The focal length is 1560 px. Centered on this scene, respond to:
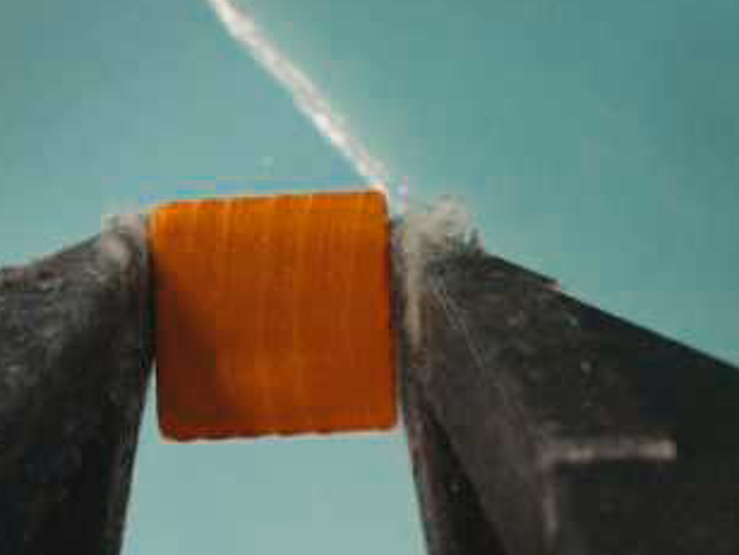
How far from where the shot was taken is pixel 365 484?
32.4cm

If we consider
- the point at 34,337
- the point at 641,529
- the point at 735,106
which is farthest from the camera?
the point at 735,106

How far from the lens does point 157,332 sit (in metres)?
0.14

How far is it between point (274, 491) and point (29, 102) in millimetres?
97

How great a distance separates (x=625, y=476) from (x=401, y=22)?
0.809 ft

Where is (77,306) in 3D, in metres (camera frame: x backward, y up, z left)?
(-0.120, -0.002, 0.023)

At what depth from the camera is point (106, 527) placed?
12.9cm

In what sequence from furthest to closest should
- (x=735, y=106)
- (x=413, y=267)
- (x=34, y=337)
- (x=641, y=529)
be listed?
(x=735, y=106)
(x=413, y=267)
(x=34, y=337)
(x=641, y=529)

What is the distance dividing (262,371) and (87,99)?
204 millimetres

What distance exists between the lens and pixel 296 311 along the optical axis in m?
0.14

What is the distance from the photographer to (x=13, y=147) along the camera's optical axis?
1.076ft

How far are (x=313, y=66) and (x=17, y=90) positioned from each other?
64mm

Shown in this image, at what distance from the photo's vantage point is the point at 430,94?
328 millimetres

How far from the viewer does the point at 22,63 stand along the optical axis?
12.99 inches

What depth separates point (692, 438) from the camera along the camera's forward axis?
0.316 ft

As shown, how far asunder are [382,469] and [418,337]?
0.19 metres

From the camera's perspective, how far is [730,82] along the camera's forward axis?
12.49 inches

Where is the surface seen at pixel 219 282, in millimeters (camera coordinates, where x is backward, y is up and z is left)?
(-138, 0, 13)

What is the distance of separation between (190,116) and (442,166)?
0.06 meters

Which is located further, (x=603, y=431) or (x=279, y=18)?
(x=279, y=18)

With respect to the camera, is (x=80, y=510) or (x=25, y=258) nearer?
(x=80, y=510)

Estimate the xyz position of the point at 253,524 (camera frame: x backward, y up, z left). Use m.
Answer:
(-0.322, -0.051, 0.024)

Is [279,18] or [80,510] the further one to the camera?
[279,18]
